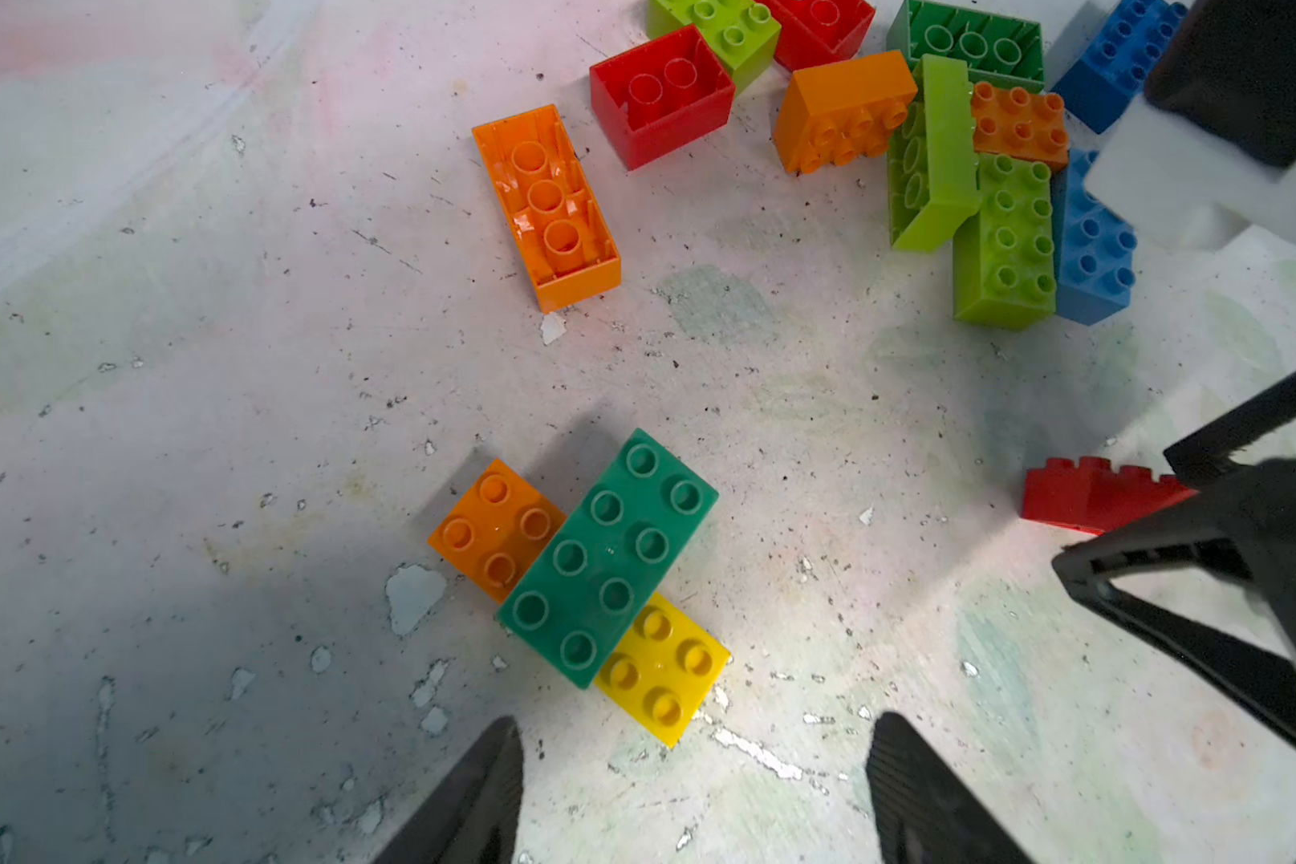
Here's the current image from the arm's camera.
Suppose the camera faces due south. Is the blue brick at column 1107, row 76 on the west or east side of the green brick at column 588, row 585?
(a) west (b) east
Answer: (a)
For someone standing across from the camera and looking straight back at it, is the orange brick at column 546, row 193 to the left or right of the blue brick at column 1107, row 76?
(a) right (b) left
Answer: (a)
